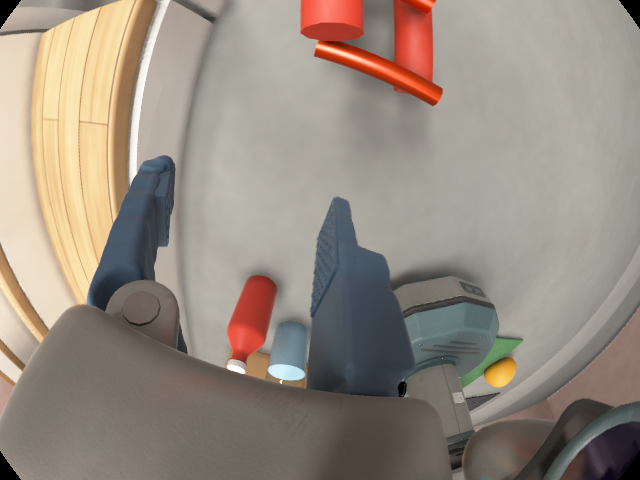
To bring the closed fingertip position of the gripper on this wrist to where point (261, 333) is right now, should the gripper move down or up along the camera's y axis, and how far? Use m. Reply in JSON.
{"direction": "down", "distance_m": 0.233}

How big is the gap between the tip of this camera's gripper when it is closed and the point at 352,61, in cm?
25.4

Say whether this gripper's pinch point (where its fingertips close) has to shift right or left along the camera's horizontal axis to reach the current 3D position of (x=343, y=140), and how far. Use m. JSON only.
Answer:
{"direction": "right", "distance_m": 0.046}

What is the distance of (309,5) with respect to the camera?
14.6cm

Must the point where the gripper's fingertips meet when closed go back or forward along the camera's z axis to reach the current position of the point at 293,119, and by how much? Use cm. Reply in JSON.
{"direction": "forward", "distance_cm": 28.4}

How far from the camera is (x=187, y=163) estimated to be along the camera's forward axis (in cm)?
47.6

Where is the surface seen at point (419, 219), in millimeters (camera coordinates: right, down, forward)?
(247, -51, 535)

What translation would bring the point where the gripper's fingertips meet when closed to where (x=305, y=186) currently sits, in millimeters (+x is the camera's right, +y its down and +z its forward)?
(-35, -105, 361)

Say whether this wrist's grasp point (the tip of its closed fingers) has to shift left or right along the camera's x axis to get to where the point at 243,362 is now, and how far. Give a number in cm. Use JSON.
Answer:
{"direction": "left", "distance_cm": 17.0}

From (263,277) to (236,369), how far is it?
0.892ft

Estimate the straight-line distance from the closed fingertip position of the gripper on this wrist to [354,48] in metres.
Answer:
0.266

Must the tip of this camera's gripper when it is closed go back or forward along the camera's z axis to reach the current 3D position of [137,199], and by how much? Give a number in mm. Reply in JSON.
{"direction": "back", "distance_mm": 76}

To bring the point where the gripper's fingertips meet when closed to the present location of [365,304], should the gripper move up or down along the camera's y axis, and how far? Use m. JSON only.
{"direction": "down", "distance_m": 0.032}

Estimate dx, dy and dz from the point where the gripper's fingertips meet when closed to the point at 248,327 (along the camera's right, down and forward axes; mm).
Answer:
(-166, 214, 340)

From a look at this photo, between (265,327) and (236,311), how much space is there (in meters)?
0.082

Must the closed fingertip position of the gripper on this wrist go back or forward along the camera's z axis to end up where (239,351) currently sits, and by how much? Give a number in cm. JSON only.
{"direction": "forward", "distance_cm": 31.0}

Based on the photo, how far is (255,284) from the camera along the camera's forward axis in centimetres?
60.3

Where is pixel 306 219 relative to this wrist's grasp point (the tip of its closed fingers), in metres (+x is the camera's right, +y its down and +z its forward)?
(-0.035, -0.035, 0.404)

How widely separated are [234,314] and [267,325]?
0.086 metres

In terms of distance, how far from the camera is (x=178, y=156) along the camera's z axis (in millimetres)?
448
